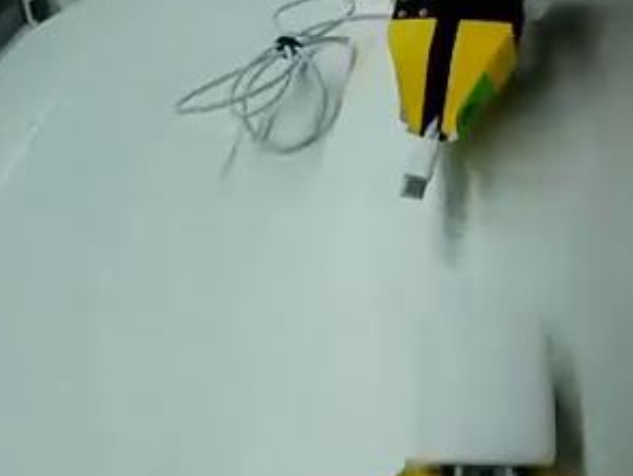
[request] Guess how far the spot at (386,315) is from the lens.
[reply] 160 mm or so.
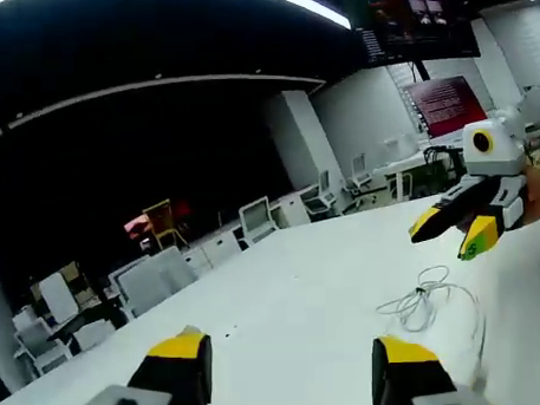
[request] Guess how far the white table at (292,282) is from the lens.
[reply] 590 mm or so.
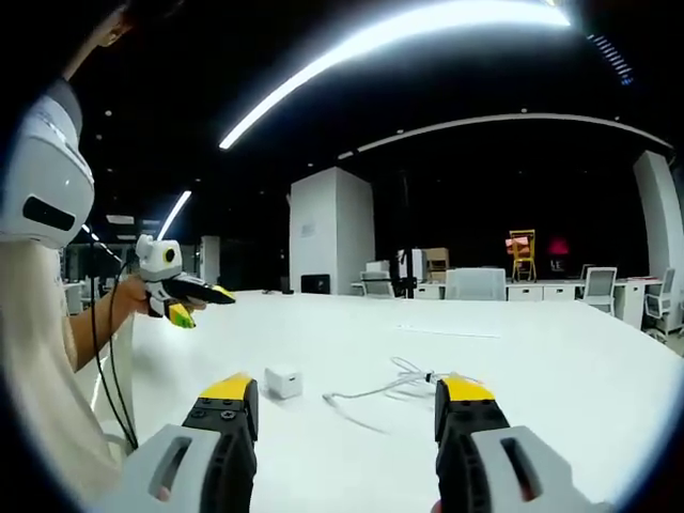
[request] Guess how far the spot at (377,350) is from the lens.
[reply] 426 mm or so.
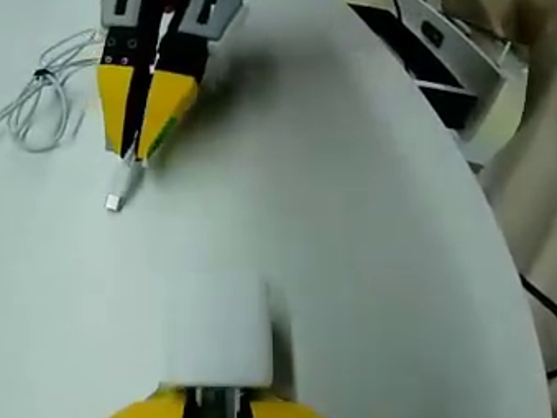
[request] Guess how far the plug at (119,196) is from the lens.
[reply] 168 mm or so.
